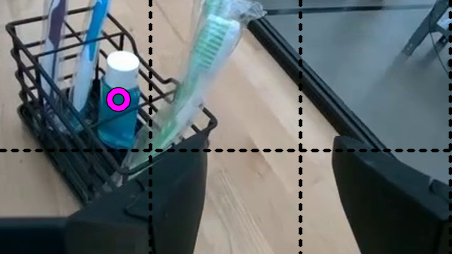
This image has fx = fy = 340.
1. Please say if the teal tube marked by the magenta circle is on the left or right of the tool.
With respect to the fingers, the teal tube marked by the magenta circle is located on the left.
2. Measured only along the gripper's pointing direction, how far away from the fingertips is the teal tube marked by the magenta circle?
Along where the gripper points, the separation between its tips and the teal tube marked by the magenta circle is 136 millimeters.
